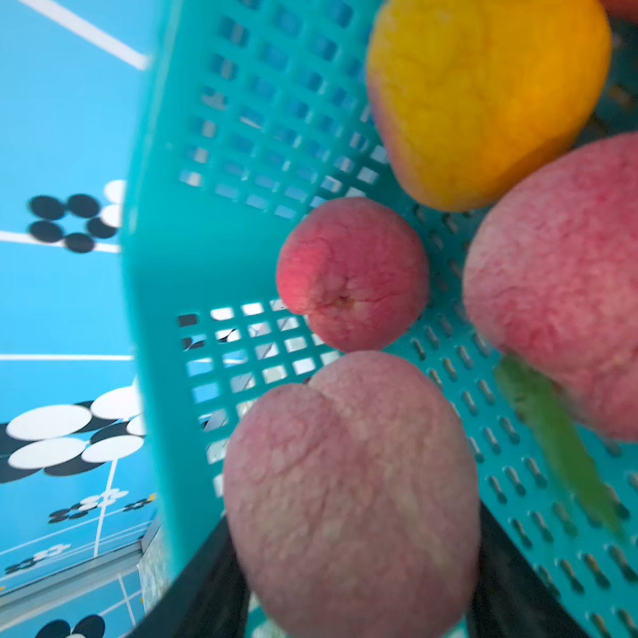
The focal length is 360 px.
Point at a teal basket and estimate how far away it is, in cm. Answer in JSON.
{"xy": [255, 109], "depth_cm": 13.1}
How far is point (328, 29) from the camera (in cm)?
11.8
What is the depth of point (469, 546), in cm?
7.0
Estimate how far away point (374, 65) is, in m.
0.098
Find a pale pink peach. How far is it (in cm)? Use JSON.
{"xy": [351, 486], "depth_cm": 6.6}
